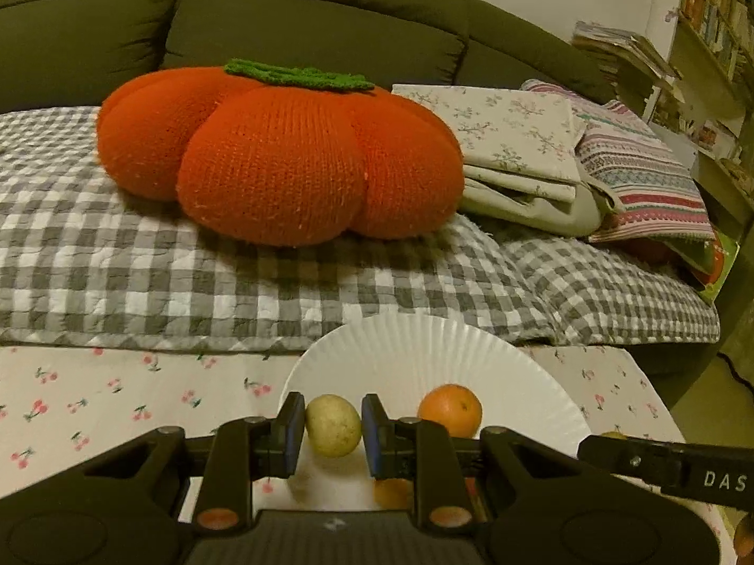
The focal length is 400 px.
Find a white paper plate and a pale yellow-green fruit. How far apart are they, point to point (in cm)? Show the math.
White paper plate: pixel (392, 345), depth ≈ 27.2 cm
Pale yellow-green fruit: pixel (334, 425), depth ≈ 14.9 cm
Offset in the image plane ≈ 4.5 cm
Depth offset = 27.2 - 14.9 = 12.3 cm
Total distance = √(offset in the image plane² + depth offset²) = √(4.5² + 12.3²) = 13.1 cm
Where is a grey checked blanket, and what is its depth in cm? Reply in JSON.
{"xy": [74, 250], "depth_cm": 23.8}
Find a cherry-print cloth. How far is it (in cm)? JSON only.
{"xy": [47, 404], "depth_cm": 19.9}
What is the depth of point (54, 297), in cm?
22.6
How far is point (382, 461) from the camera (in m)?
0.100
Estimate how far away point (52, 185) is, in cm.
27.1
